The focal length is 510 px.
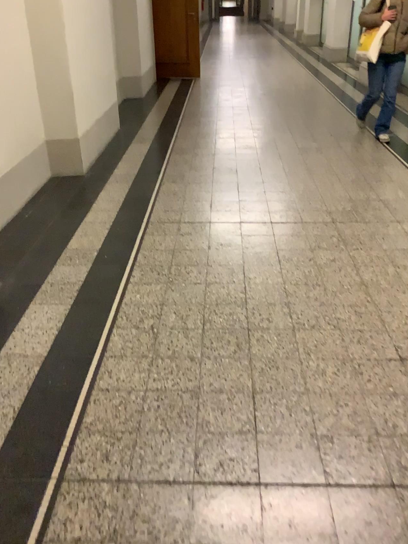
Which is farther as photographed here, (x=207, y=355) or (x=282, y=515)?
(x=207, y=355)

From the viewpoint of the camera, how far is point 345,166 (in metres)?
4.35

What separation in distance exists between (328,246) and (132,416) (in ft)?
5.50

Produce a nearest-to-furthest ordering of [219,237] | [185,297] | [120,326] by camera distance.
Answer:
[120,326], [185,297], [219,237]

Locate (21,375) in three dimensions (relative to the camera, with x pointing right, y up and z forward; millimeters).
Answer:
(-718, -405, 2031)

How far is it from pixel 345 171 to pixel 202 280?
7.08 ft

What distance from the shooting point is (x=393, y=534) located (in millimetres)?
1421

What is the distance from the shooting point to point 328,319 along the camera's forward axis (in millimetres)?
2354

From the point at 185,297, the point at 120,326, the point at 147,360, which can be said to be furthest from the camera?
the point at 185,297

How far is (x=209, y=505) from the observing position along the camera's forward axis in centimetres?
151

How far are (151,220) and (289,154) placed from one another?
1840 mm

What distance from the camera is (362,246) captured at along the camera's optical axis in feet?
9.89

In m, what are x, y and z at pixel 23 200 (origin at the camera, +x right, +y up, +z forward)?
(-1.28, 0.50, 3.63)

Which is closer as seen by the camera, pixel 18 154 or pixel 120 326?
pixel 120 326

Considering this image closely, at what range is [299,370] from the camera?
2035mm

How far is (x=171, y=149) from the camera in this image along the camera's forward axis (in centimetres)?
474

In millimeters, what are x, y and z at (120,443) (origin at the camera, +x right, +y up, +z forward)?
(-277, -566, 1719)

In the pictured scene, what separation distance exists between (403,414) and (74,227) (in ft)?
7.35

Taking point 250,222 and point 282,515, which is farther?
point 250,222

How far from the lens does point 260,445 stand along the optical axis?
171cm

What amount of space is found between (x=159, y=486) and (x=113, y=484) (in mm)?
141

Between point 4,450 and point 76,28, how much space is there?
3.50 m

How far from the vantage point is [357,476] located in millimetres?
1596
